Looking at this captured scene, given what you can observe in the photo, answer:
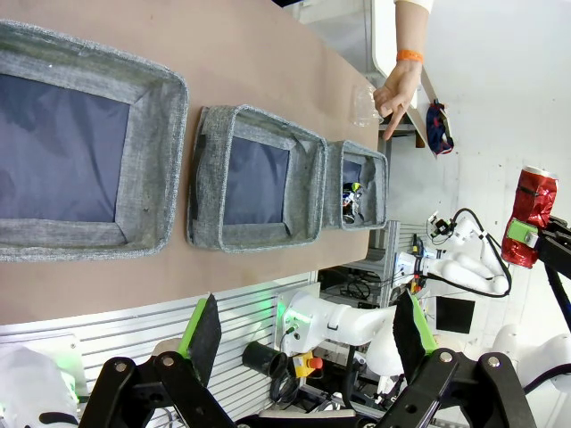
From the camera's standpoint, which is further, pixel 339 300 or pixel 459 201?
pixel 459 201

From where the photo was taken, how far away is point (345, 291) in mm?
2316

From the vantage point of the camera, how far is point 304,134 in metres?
0.610

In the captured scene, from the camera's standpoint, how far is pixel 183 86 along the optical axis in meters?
0.359

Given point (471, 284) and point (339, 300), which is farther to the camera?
point (339, 300)

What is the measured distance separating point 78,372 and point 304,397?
2.861 ft

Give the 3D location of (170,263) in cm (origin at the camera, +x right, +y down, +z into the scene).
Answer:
(-18.4, 6.8, 47.7)

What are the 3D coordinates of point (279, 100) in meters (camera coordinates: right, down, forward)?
(-0.021, -0.248, 0.644)

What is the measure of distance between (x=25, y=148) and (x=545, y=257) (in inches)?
23.99

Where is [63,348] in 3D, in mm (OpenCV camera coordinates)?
(-398, 227, 440)

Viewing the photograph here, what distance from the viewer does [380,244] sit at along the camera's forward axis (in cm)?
226.0

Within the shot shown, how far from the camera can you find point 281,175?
667 millimetres

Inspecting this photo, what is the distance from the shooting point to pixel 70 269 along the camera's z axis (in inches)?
13.62

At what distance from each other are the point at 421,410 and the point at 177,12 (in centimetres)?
55.3

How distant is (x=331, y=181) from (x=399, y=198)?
309.0cm

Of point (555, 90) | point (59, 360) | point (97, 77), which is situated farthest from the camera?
point (555, 90)

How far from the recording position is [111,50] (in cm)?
26.9

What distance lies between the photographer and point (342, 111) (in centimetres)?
86.2

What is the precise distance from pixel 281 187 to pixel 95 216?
39.1 centimetres

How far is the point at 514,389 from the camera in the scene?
0.248ft

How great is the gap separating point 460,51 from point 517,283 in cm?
236.8

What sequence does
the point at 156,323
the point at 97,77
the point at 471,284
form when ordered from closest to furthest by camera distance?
the point at 97,77
the point at 156,323
the point at 471,284
